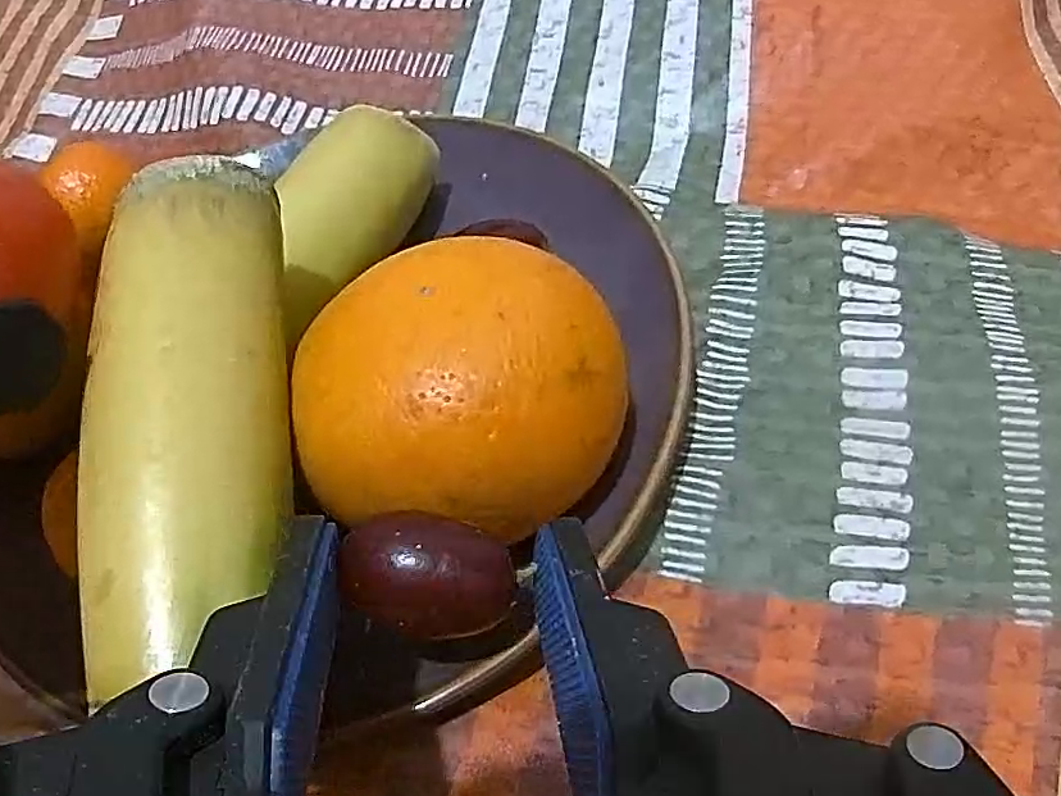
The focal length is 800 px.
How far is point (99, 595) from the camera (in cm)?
11.2
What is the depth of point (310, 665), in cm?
8.9
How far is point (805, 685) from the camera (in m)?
0.122
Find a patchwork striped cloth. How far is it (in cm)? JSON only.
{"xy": [1025, 472], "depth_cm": 13.4}
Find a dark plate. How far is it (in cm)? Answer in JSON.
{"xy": [499, 171], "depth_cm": 21.6}
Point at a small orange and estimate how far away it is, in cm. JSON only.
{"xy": [463, 378], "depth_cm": 12.8}
